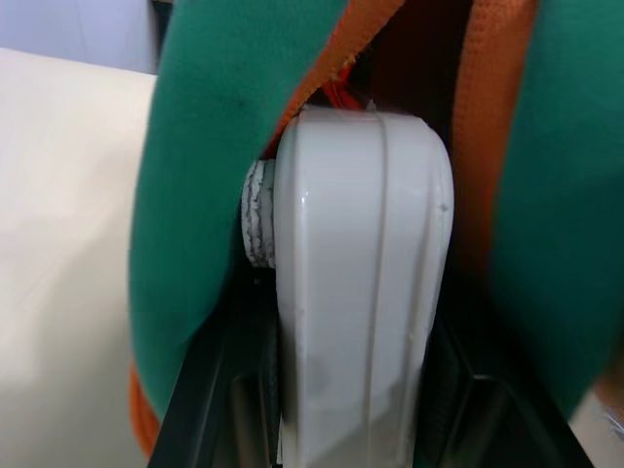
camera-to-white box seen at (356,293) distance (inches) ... 2.4
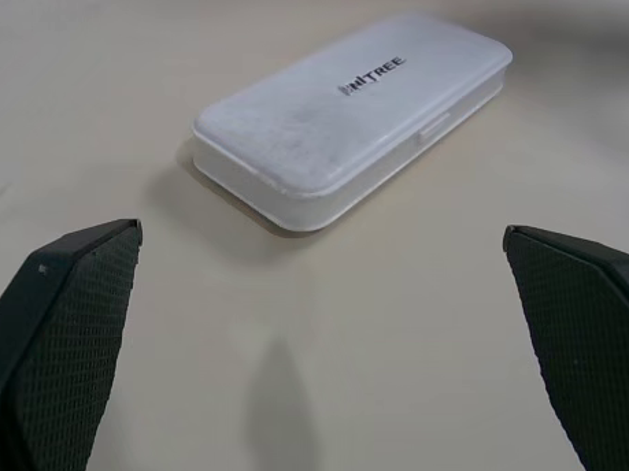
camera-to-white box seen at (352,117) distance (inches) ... 9.0
